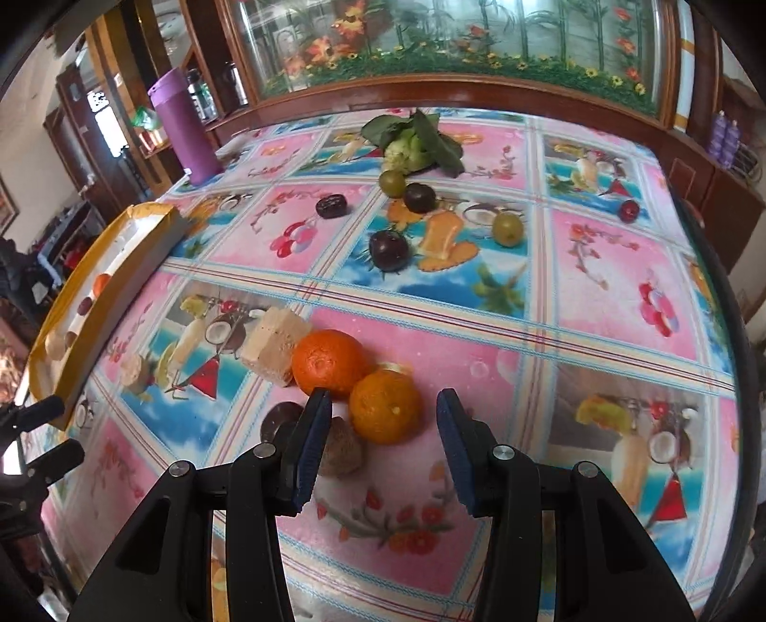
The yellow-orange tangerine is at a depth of 4 inches.
